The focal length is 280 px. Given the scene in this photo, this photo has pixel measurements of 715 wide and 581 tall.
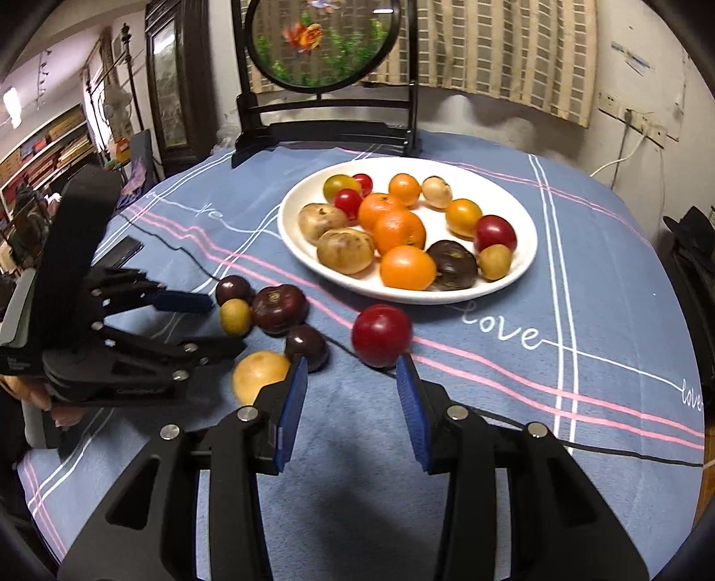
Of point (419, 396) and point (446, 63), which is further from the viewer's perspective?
point (446, 63)

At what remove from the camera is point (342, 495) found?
117 mm

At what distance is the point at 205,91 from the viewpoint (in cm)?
107.3

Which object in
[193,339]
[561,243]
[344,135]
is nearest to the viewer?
[193,339]

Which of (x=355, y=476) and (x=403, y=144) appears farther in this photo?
(x=403, y=144)

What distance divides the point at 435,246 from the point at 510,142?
0.94 meters

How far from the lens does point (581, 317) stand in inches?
6.77

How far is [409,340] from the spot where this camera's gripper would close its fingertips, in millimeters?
46

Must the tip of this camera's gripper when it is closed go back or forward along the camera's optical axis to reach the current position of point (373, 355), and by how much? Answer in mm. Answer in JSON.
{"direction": "forward", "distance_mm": 30}

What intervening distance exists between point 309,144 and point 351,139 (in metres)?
0.12

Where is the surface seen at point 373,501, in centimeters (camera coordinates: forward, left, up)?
(11.3, -1.0, -11.0)

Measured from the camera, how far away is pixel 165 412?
148 millimetres

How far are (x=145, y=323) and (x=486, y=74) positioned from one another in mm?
1045

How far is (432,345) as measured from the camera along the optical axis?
7.11 inches

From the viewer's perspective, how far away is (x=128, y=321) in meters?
0.20

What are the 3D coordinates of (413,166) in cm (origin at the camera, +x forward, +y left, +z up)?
(33.4, -7.8, 16.6)

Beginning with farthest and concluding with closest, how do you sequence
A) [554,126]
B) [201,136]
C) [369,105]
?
[201,136]
[554,126]
[369,105]

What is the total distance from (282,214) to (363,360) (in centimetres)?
15.8

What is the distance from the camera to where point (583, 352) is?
15.0cm

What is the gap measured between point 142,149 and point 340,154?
1.83 meters

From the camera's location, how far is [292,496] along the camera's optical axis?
0.12m

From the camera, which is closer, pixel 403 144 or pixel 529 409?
pixel 529 409

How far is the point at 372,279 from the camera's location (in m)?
0.22

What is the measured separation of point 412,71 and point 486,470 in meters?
0.47

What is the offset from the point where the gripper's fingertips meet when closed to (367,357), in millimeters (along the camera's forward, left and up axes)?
(33, -7, -3)

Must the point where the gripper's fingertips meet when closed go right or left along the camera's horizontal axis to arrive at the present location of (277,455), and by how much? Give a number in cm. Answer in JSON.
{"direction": "left", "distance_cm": 2.3}

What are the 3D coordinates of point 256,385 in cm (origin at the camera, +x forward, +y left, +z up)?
(13.7, 5.3, -5.1)
